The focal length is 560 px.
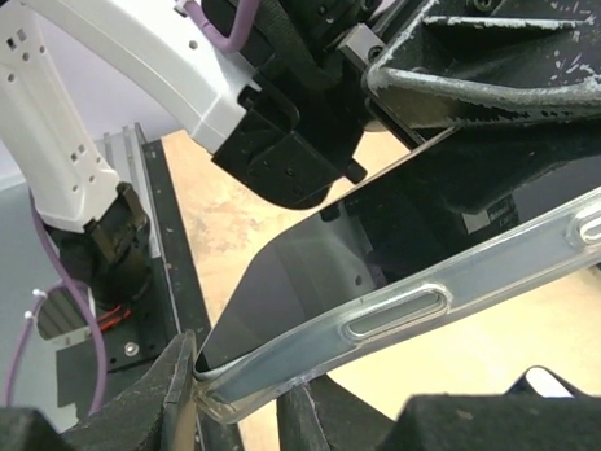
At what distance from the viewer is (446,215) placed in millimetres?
116

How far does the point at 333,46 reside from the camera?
0.24 metres

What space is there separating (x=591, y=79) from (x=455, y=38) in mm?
48

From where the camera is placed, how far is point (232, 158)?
1.010ft

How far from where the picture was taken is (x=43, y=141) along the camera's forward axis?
1.324ft

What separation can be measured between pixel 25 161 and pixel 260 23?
10.34 inches

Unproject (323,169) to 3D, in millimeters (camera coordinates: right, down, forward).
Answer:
(11, -28, 285)

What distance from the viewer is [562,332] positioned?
20.04 inches

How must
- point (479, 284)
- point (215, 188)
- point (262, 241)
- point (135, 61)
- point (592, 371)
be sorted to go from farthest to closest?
point (215, 188)
point (262, 241)
point (592, 371)
point (135, 61)
point (479, 284)

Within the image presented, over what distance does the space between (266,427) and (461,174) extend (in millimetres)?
413

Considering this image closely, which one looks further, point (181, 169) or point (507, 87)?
point (181, 169)

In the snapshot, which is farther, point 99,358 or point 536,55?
point 99,358

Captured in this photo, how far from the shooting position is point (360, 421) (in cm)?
8.3

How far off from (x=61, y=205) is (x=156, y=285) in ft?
0.57

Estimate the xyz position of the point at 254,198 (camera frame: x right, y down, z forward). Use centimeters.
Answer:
(-5.7, -3.2, 67.8)

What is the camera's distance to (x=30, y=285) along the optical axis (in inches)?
24.80

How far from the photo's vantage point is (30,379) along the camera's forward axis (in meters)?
0.55
